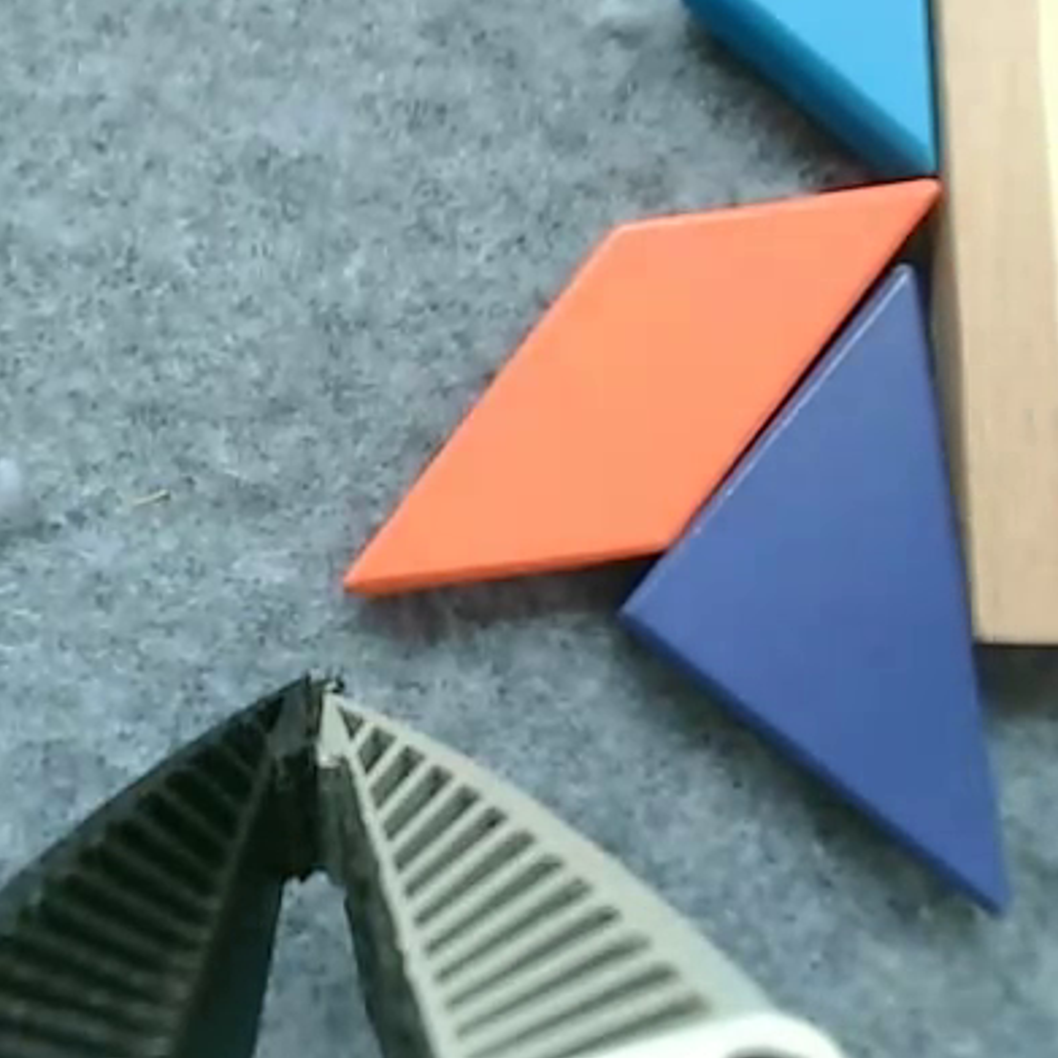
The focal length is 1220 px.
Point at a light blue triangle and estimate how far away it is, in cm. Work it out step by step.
Pixel: (840, 9)
Opposite edges: (707, 31), (929, 31)
Apparent size = 929 - 707 = 222 px
Real size ≈ 2.2 cm
Depth = focal length * real size / apparent size = 1220 * 2.2 / 222 = 12.1 cm
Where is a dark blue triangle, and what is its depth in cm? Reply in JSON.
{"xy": [845, 604], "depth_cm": 12.2}
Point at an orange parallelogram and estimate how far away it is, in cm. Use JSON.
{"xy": [645, 393], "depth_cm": 12.6}
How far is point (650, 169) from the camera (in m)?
0.138
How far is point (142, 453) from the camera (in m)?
0.141
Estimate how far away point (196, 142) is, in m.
0.144
